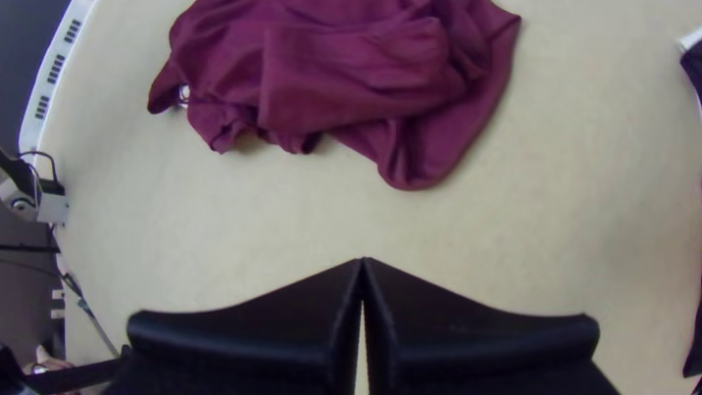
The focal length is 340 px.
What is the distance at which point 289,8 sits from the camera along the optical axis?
0.262m

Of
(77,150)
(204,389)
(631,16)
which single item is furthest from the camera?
(77,150)

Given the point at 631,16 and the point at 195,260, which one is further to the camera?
the point at 195,260

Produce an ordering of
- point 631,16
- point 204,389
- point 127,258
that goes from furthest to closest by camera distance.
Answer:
point 127,258 → point 631,16 → point 204,389

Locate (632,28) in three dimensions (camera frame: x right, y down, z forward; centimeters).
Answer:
(22.7, -13.3, 17.3)

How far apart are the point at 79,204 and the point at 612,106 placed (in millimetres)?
683

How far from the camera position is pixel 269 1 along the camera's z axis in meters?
0.280

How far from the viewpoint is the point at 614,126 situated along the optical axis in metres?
0.181

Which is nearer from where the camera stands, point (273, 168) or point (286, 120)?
point (286, 120)

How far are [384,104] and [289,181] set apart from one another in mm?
101

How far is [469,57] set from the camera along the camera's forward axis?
0.214 meters

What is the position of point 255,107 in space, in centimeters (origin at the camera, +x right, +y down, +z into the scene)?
(-8.0, -7.4, 26.7)

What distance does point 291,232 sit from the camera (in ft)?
0.870

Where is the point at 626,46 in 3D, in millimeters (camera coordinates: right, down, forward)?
(215, -115, 176)

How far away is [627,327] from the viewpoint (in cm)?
16.4

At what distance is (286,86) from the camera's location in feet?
0.751

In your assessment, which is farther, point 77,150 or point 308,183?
point 77,150

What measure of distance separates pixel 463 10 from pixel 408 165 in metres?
0.127

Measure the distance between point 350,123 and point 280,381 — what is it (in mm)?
220

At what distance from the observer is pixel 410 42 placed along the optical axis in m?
0.208

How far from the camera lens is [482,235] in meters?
0.213

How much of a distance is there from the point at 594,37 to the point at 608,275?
179mm

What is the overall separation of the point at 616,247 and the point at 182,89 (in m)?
0.407
